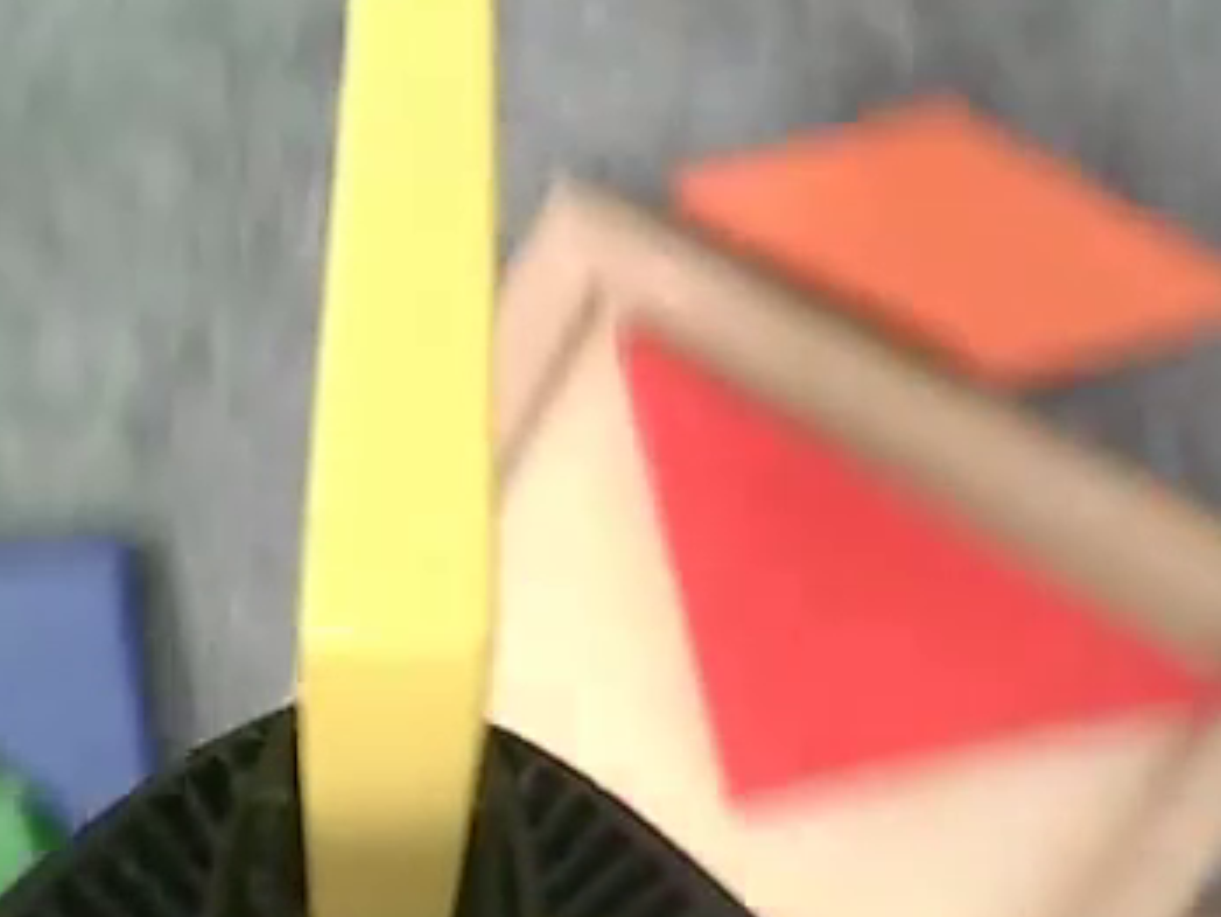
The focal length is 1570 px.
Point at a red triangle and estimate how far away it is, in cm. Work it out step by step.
Pixel: (865, 635)
Opposite edges: (744, 802), (927, 504)
Size in pixels = √((927 - 744)² + (802 - 504)²) = 350 px
Real size ≈ 4.7 cm
Distance = focal length × real size / size in pixels = 1570 × 4.7 / 350 = 21.1 cm
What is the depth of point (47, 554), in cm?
20.6
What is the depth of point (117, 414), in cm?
20.9
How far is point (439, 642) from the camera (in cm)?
8.4
